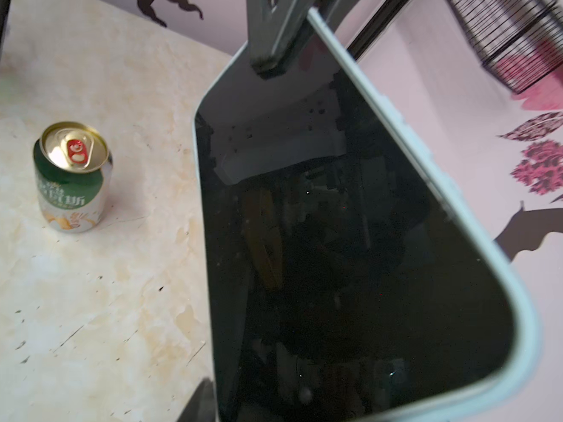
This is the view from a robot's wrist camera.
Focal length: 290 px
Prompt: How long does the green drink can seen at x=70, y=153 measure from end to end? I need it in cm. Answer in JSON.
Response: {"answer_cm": 11.5}

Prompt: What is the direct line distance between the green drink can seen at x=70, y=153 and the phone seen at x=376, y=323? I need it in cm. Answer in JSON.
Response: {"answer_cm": 29.3}

